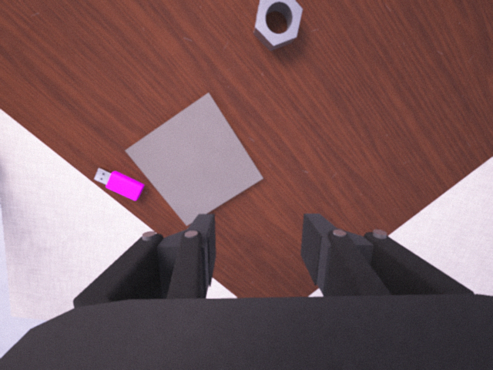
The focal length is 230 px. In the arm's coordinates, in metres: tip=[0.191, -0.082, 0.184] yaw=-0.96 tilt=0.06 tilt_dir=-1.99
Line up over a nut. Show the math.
Nut: at (291, 20)
Going straight down, the gripper lands at: (245, 174)
Offset right in the image ≈ 0.033 m
Offset up in the image ≈ 0.124 m
Image right, in the arm's axes = (cos(yaw), sin(yaw)) = (cos(-0.96), sin(-0.96)) = (0.574, -0.819)
Image up, in the arm's axes = (-sin(yaw), cos(yaw)) = (0.819, 0.574)
Move = offset right × image right + offset up × image up = 0.033 × (0.574, -0.819) + 0.124 × (0.819, 0.574) = (0.120, 0.044) m
Target = tip + move = (0.191, -0.082) + (0.120, 0.044) = (0.311, -0.038) m
Distance to move = √(0.120² + 0.044²) = 0.128 m
Lined up to begin with (within 0.02 m)? 0.128 ≥ 0.02, so no
